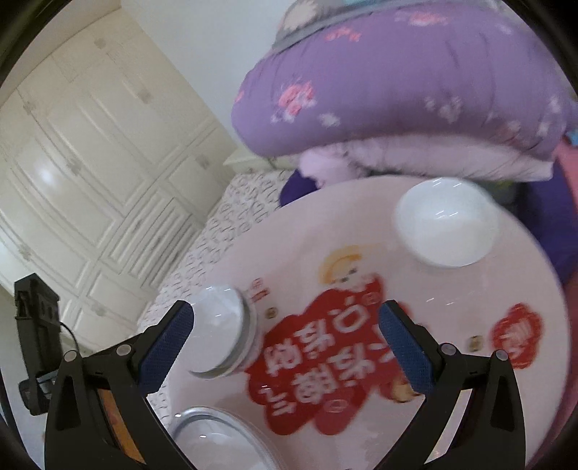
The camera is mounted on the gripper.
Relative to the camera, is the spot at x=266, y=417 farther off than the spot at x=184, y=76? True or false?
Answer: false
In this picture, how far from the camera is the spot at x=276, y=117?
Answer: Roughly 53.2 cm.
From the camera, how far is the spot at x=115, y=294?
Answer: It's about 137.0 cm away.
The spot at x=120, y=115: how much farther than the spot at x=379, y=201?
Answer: By about 81.1 cm.
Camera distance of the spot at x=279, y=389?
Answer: Its depth is about 21.7 cm.
